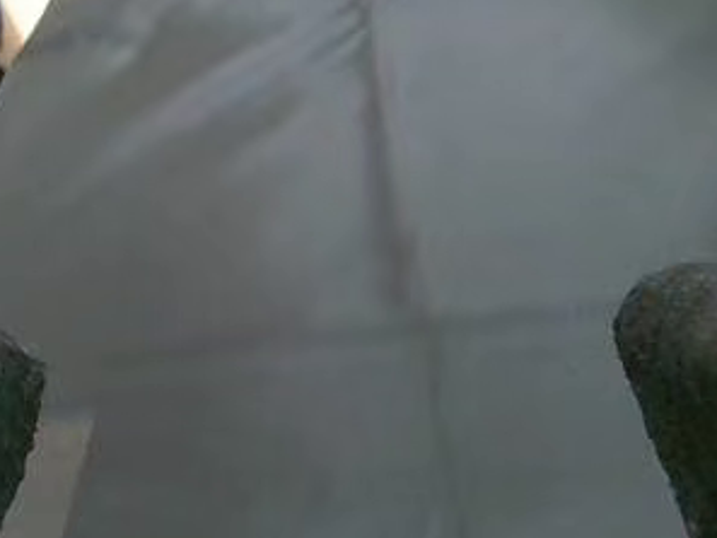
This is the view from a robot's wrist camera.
point <269, 66> camera range: 0.333 m
extra depth of point <486, 39> over point <546, 112>: 0.046 m
depth reading for point <312, 95>: 0.311 m
